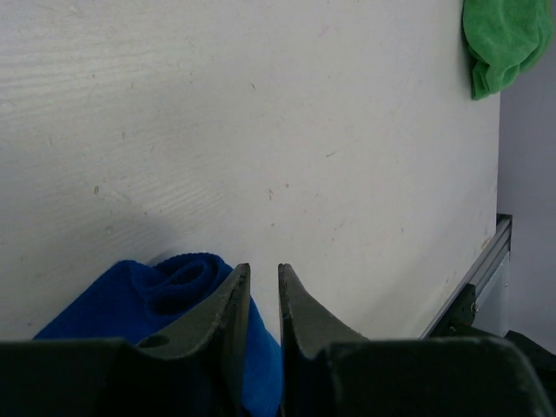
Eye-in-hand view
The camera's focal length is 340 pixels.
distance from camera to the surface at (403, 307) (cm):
37.7
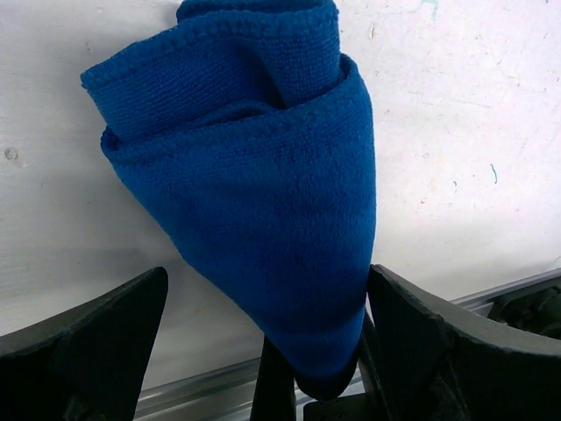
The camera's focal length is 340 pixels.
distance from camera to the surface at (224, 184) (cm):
9.4
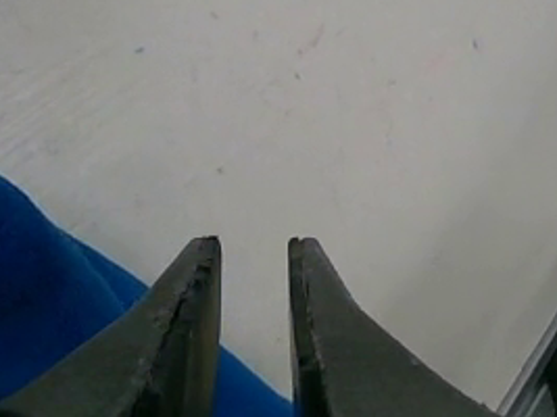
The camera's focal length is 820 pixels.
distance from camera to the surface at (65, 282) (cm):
19.0
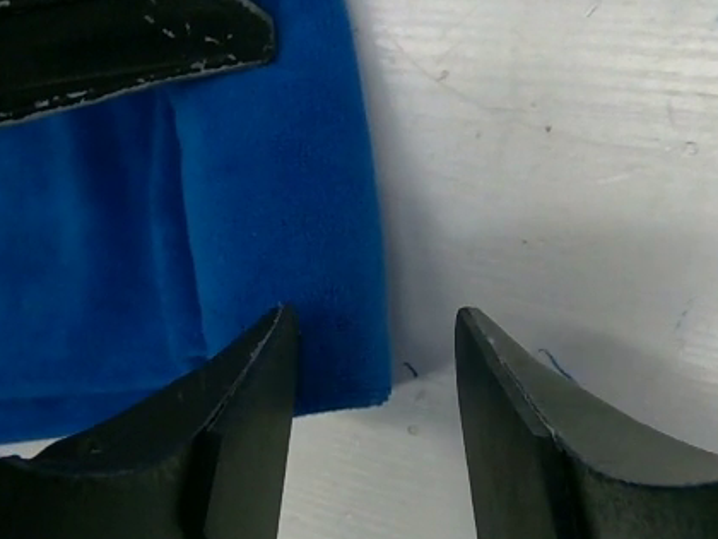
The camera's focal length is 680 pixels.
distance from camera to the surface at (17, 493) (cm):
4.3
